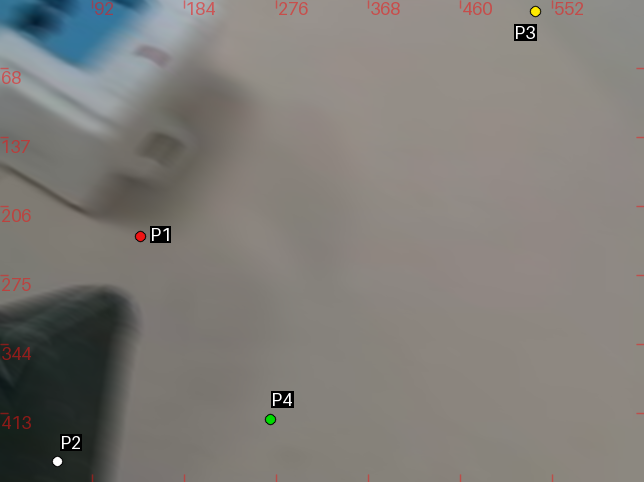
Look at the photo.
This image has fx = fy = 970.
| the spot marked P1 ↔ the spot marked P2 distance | 130 millimetres |
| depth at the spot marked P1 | 208 millimetres |
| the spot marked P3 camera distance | 308 millimetres |
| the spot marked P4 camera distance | 195 millimetres |
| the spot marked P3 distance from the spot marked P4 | 176 millimetres |
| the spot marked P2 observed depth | 81 millimetres |
